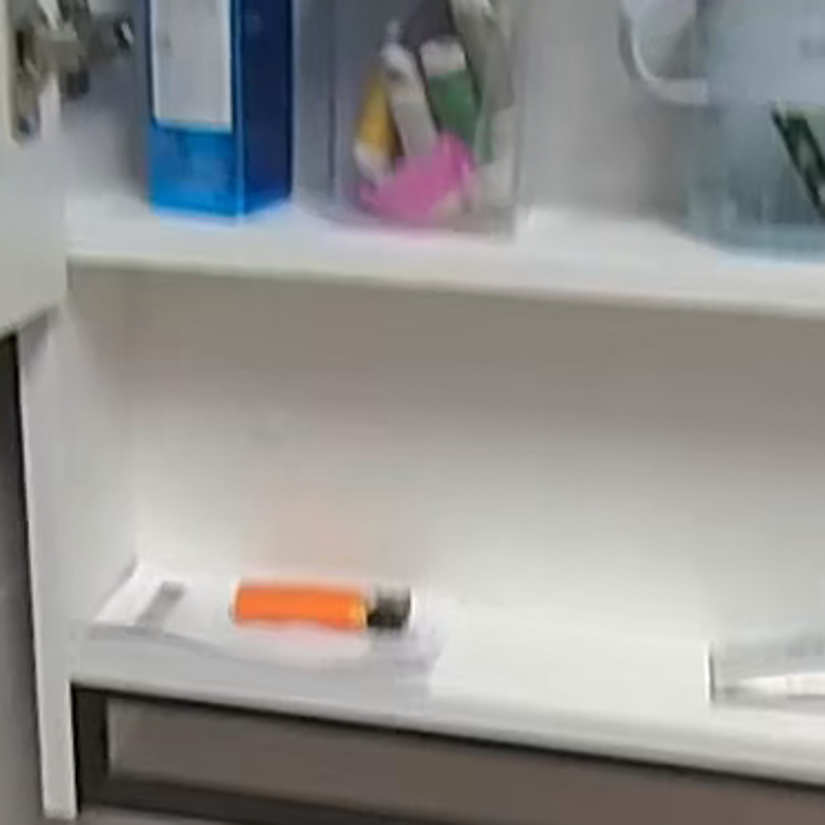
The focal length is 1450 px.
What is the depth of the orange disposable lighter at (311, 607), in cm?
67.7
